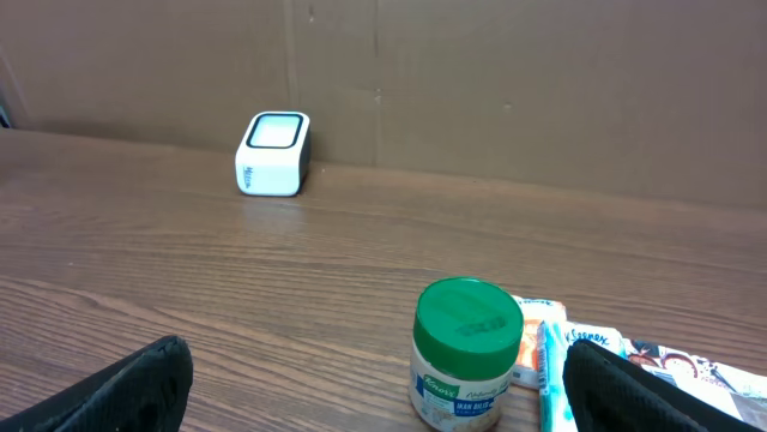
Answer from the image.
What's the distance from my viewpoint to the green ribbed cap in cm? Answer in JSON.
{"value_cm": 23.0}
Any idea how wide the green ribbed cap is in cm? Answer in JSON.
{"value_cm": 6.1}
